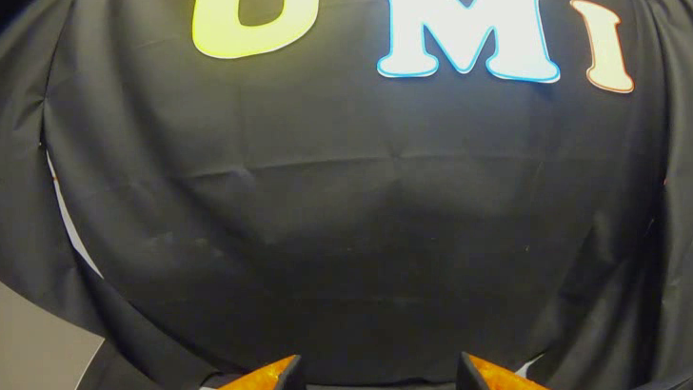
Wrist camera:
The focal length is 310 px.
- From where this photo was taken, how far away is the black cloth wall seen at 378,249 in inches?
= 25.8
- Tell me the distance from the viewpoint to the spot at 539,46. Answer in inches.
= 19.2
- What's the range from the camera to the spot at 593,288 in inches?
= 26.7
